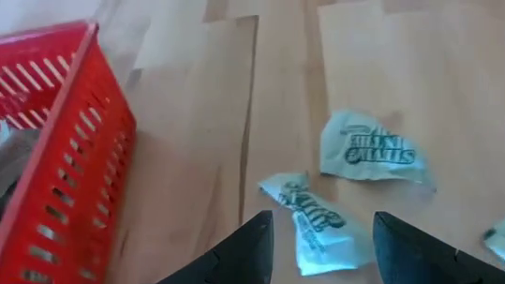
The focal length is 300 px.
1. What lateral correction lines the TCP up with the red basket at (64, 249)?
9.1 centimetres left
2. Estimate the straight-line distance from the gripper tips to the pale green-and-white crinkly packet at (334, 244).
around 0.9 centimetres
